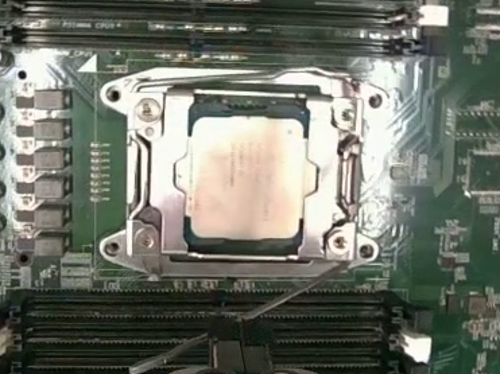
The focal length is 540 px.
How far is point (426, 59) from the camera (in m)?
0.197
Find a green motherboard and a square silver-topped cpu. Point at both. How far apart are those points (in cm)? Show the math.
Green motherboard: pixel (20, 12), depth ≈ 18.2 cm
Square silver-topped cpu: pixel (244, 158), depth ≈ 18.8 cm
Difference across the image ≈ 9.2 cm
Depth difference = 18.8 - 18.2 = 0.6 cm
Straight-line distance = √(difference across the image² + depth difference²) = √(9.2² + 0.6²) = 9.2 cm
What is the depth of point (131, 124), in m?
0.189
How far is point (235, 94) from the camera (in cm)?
19.0
